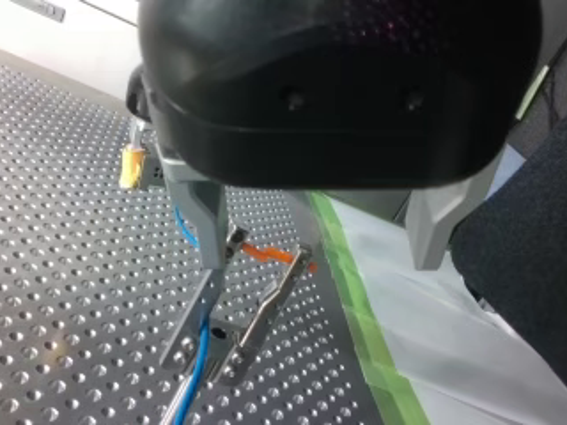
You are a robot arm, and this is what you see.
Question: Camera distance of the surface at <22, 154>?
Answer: The surface at <22, 154> sits about 20.0 inches away.

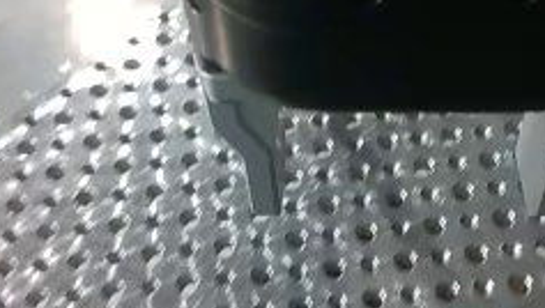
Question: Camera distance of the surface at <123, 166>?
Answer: The surface at <123, 166> sits about 12.2 inches away.

